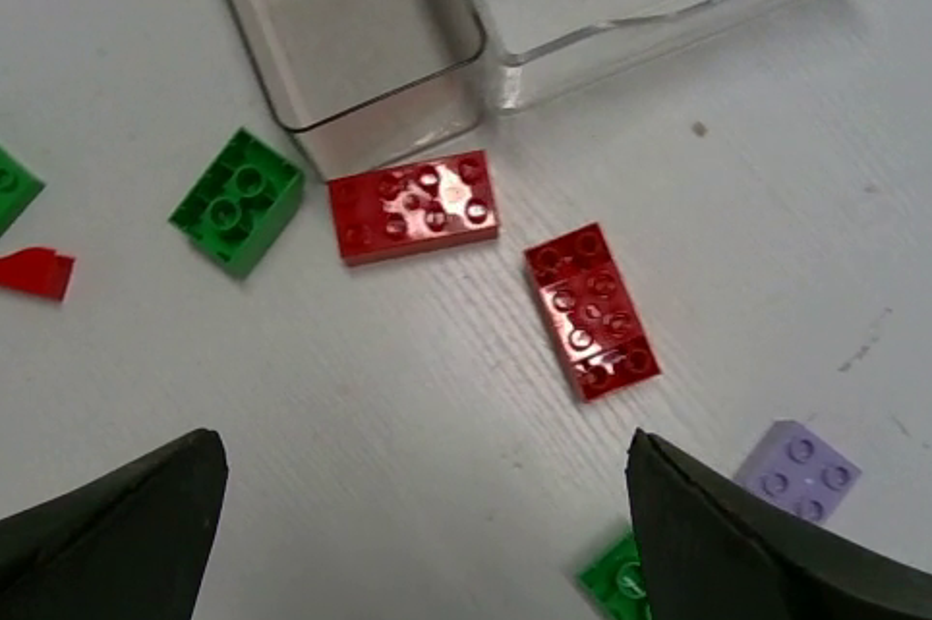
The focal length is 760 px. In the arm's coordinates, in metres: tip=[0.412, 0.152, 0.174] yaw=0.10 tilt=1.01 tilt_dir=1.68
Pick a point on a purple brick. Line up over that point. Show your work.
Purple brick: at (793, 470)
Going straight down, the gripper lands at: (447, 457)
Offset right in the image ≈ 0.129 m
Offset up in the image ≈ -0.004 m
Image right, in the arm's axes = (cos(yaw), sin(yaw)) = (cos(0.10), sin(0.10)) = (0.995, 0.100)
Image up, in the arm's axes = (-sin(yaw), cos(yaw)) = (-0.100, 0.995)
Move = offset right × image right + offset up × image up = 0.129 × (0.995, 0.100) + (-0.004) × (-0.100, 0.995) = (0.129, 0.009) m
New position = tip + move = (0.412, 0.152) + (0.129, 0.009) = (0.541, 0.161) m
Distance to move = √(0.129² + 0.009²) = 0.129 m
Lined up to begin with (within 0.02 m)? 0.129 ≥ 0.02, so no
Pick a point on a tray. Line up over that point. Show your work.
Tray: at (364, 35)
Going straight down, the gripper lands at: (447, 457)
Offset right in the image ≈ -0.036 m
Offset up in the image ≈ 0.178 m
Image right, in the arm's axes = (cos(yaw), sin(yaw)) = (cos(0.10), sin(0.10)) = (0.995, 0.100)
Image up, in the arm's axes = (-sin(yaw), cos(yaw)) = (-0.100, 0.995)
Move = offset right × image right + offset up × image up = -0.036 × (0.995, 0.100) + 0.178 × (-0.100, 0.995) = (-0.054, 0.174) m
New position = tip + move = (0.412, 0.152) + (-0.054, 0.174) = (0.358, 0.326) m
Distance to move = √((-0.054)² + 0.174²) = 0.182 m
Lined up to begin with (within 0.02 m)? 0.182 ≥ 0.02, so no
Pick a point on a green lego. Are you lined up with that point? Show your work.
Green lego: at (248, 196)
Going straight down, the gripper lands at: (447, 457)
Offset right in the image ≈ -0.078 m
Offset up in the image ≈ 0.100 m
Image right, in the arm's axes = (cos(yaw), sin(yaw)) = (cos(0.10), sin(0.10)) = (0.995, 0.100)
Image up, in the arm's axes = (-sin(yaw), cos(yaw)) = (-0.100, 0.995)
Move = offset right × image right + offset up × image up = -0.078 × (0.995, 0.100) + 0.100 × (-0.100, 0.995) = (-0.088, 0.092) m
New position = tip + move = (0.412, 0.152) + (-0.088, 0.092) = (0.324, 0.244) m
Distance to move = √((-0.088)² + 0.092²) = 0.127 m
Lined up (within 0.02 m)? 0.127 ≥ 0.02, so no
